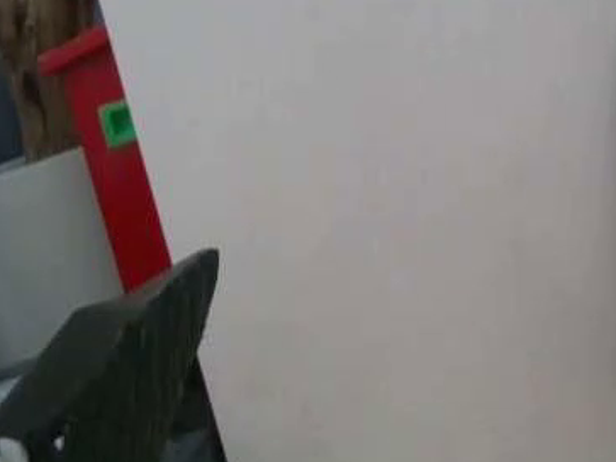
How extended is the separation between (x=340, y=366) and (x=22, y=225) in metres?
0.525

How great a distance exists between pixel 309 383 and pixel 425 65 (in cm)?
26.4

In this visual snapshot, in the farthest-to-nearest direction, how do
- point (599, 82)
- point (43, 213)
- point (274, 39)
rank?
point (43, 213)
point (274, 39)
point (599, 82)

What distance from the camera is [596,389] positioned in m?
0.482

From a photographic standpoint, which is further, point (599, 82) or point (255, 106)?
point (255, 106)

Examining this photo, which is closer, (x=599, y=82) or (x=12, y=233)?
(x=599, y=82)

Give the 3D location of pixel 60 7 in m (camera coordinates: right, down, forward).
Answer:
(-0.372, -0.254, 0.913)

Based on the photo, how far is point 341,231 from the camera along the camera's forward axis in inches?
20.56

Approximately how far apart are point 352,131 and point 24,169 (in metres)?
0.535

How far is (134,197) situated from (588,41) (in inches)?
21.70

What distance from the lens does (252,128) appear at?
1.721 feet

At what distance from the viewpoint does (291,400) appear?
579 millimetres

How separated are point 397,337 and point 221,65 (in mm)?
251

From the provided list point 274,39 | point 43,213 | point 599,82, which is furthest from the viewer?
point 43,213

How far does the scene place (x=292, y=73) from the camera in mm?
503

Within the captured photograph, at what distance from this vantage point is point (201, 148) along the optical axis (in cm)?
54.4

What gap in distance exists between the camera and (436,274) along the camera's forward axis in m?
0.504

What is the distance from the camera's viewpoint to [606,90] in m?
0.428

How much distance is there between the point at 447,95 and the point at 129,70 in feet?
0.970

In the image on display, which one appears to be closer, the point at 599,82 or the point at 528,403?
the point at 599,82

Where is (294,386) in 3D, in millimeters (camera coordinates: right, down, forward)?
(-12, 121, 574)

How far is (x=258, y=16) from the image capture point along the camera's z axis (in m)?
0.499

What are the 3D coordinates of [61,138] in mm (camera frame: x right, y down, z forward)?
(-392, -111, 961)
